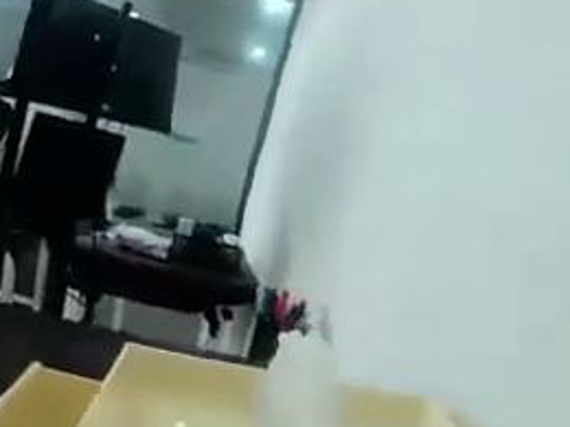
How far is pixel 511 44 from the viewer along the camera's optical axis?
35.3 cm

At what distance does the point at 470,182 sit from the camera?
1.246ft

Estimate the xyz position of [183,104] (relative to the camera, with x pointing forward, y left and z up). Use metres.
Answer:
(2.598, 0.582, 0.641)

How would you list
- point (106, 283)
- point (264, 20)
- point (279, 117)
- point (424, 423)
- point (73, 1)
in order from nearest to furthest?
point (424, 423) < point (73, 1) < point (106, 283) < point (279, 117) < point (264, 20)

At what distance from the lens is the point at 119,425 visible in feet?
0.598

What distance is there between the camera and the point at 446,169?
0.436 meters

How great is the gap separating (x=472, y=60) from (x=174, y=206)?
7.626ft

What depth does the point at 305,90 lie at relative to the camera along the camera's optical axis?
1.552 m

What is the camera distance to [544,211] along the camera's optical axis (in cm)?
26.7

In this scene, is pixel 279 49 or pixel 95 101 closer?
pixel 95 101

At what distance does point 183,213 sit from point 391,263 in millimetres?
2209

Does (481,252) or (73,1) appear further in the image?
(73,1)

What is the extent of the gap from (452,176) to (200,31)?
2501mm

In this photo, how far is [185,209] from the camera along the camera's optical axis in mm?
2611

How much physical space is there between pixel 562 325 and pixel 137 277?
127.5 centimetres

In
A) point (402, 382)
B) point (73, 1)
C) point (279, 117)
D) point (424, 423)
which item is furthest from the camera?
point (279, 117)

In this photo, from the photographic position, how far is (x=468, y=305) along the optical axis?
33.2 centimetres

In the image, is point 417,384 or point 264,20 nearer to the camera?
point 417,384

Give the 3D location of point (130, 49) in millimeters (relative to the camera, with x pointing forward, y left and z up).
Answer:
(1262, 450, 495)

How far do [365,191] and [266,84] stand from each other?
2.090 m

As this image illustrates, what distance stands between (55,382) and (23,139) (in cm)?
94.7

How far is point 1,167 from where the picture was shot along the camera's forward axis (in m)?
0.904

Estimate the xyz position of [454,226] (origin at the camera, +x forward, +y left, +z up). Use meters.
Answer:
(0.388, -0.147, -0.009)
